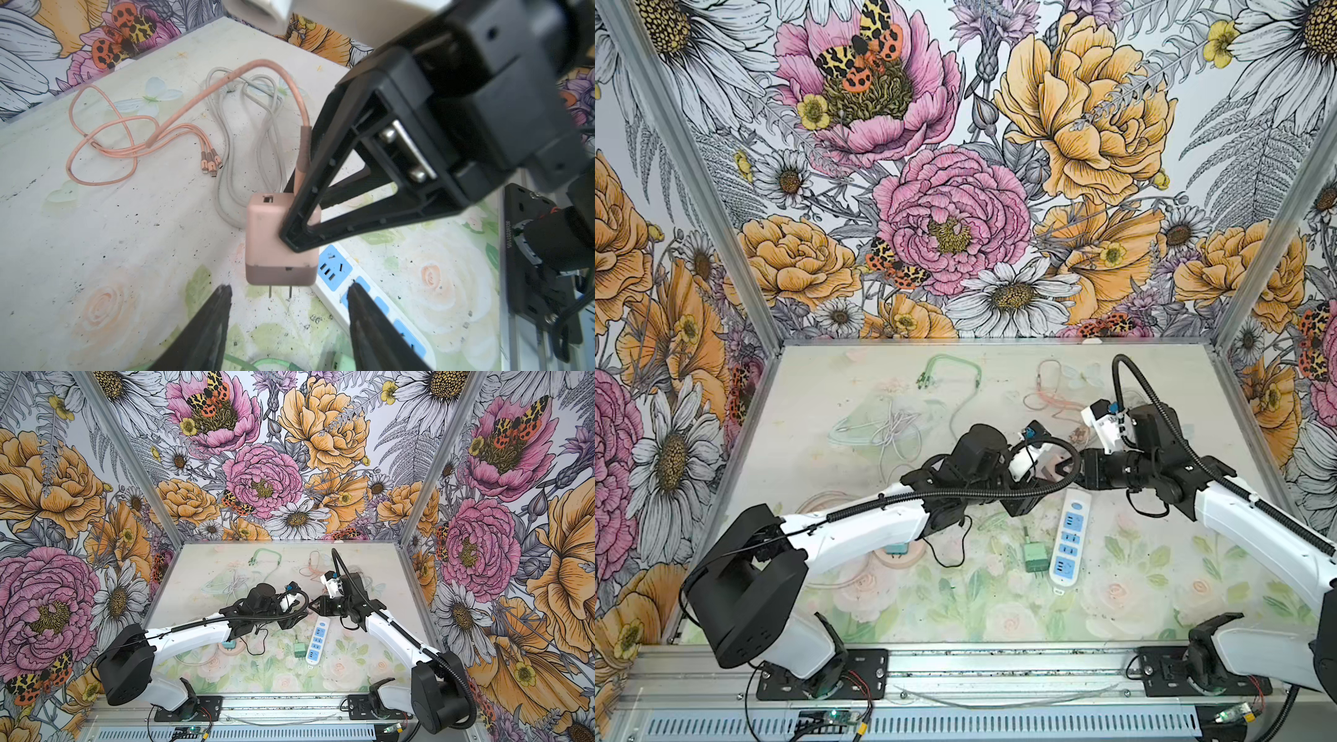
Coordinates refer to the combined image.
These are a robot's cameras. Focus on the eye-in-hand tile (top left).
The power strip at (x=335, y=272) is how far from the camera?
1. 39.4 centimetres
2. 22.4 centimetres
Answer: 2.
State whether the power strip at (x=335, y=272) appears left or right of the gripper.
1. right
2. left
Answer: 1.
